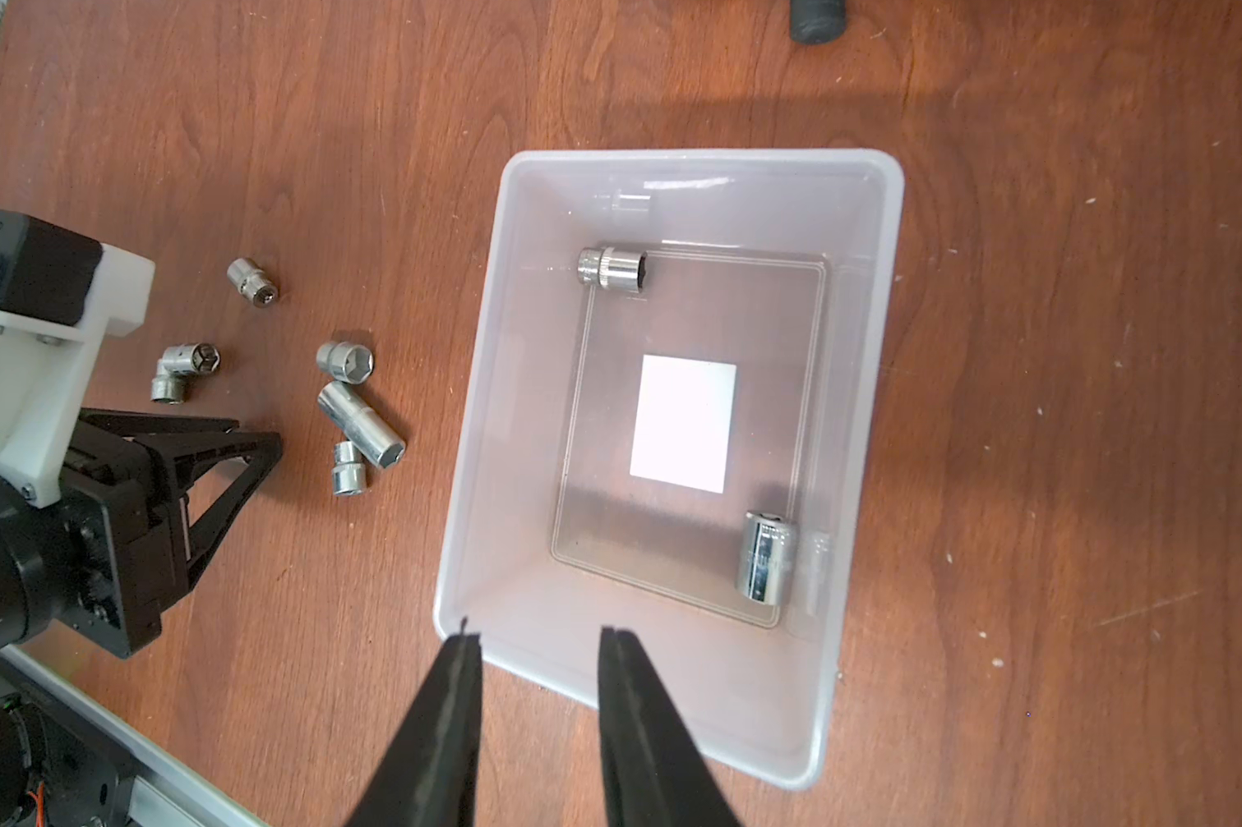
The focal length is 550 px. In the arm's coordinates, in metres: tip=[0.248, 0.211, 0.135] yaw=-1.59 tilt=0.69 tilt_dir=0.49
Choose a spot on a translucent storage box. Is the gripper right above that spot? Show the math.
Translucent storage box: pixel (666, 408)
Going straight down, the gripper lands at: (672, 538)
Offset right in the picture ≈ -0.001 m
Offset up in the picture ≈ 0.046 m
Picture right, in the arm's axes = (cos(yaw), sin(yaw)) = (cos(-1.59), sin(-1.59)) = (-0.019, -1.000)
Picture up, in the arm's axes = (-sin(yaw), cos(yaw)) = (1.000, -0.019)
Move = offset right × picture right + offset up × picture up = -0.001 × (-0.019, -1.000) + 0.046 × (1.000, -0.019) = (0.046, 0.000) m
Goal = tip + move = (0.248, 0.211) + (0.046, 0.000) = (0.294, 0.211) m
Distance to move = √(0.046² + 0.000²) = 0.046 m
Lined up (within 0.02 m)? 0.046 ≥ 0.02, so no
